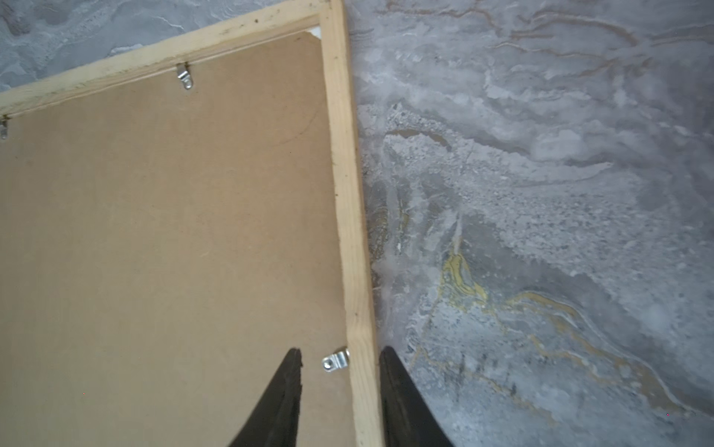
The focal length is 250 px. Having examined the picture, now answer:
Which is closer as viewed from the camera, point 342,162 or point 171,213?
point 342,162

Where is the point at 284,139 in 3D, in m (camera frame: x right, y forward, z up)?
(-0.035, 0.161, 0.048)

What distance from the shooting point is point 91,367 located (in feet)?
0.589

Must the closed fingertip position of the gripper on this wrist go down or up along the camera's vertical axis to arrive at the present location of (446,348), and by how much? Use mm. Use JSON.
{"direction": "down", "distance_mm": 19}

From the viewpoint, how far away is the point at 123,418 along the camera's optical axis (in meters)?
0.172

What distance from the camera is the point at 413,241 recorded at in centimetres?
15.0

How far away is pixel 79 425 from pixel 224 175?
0.201 m

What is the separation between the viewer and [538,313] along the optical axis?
0.439 ft

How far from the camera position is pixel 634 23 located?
132 mm

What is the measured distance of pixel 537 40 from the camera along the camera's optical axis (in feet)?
0.465

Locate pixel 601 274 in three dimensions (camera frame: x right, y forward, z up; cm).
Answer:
(13.5, 12.9, -2.7)

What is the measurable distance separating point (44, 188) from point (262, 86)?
0.668 ft

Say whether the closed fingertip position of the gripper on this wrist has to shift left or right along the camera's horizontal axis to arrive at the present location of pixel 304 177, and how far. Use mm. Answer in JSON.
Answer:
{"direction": "left", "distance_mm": 21}

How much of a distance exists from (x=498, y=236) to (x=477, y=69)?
93mm

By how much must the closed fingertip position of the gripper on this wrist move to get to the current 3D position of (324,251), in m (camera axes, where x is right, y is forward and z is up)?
(-0.008, 0.056, 0.032)

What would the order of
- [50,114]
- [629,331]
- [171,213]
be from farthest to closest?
[50,114]
[171,213]
[629,331]

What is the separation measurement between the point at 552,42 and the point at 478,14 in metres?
0.044

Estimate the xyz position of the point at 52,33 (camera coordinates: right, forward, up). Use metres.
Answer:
(-0.263, 0.228, 0.160)

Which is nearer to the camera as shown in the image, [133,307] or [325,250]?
[325,250]

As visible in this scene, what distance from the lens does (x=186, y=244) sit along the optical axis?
0.170 meters

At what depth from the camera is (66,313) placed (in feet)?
0.621

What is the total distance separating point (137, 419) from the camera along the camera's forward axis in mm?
170

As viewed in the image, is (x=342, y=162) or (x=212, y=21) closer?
(x=342, y=162)

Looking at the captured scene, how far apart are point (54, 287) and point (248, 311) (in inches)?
6.67

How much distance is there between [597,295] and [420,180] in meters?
0.106

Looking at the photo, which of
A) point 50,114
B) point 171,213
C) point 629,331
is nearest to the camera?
point 629,331

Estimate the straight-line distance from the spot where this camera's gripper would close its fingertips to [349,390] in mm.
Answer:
66
